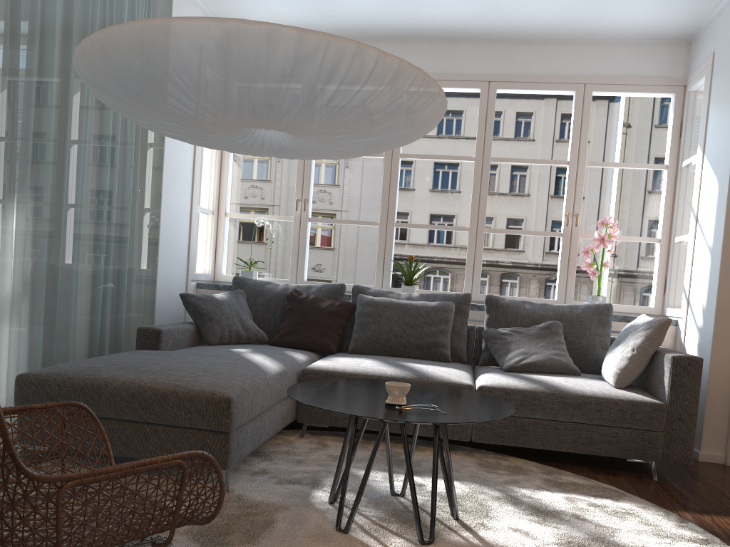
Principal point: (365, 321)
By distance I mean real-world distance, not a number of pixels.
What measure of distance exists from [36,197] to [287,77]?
64.2 inches

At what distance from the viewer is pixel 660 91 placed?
4.53m

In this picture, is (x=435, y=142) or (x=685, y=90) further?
(x=435, y=142)

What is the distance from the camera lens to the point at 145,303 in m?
4.06

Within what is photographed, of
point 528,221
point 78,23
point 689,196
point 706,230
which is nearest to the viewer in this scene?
point 78,23

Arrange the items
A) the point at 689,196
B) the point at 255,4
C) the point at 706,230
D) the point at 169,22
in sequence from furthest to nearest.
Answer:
the point at 689,196 > the point at 255,4 > the point at 706,230 > the point at 169,22

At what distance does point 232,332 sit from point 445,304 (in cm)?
139

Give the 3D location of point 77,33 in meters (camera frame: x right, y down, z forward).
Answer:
(-1.44, -1.45, 3.16)

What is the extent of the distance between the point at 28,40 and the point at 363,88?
1.74 meters

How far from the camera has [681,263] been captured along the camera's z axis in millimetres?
24808

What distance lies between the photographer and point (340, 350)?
173 inches

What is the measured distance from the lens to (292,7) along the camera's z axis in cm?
442

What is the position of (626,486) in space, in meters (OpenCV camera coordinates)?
(1.28, 0.81, 3.08)

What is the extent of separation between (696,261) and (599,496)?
6.44ft

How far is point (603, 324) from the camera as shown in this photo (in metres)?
4.06

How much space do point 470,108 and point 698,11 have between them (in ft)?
188

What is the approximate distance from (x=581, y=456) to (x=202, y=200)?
1396 inches

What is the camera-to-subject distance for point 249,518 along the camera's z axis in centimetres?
227

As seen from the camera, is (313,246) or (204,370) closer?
(204,370)

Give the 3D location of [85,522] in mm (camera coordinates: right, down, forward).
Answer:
(-604, 437, 1365)

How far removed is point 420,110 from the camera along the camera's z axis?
7.67 feet

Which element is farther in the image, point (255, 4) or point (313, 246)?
point (313, 246)

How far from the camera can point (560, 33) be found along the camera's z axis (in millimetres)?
4526
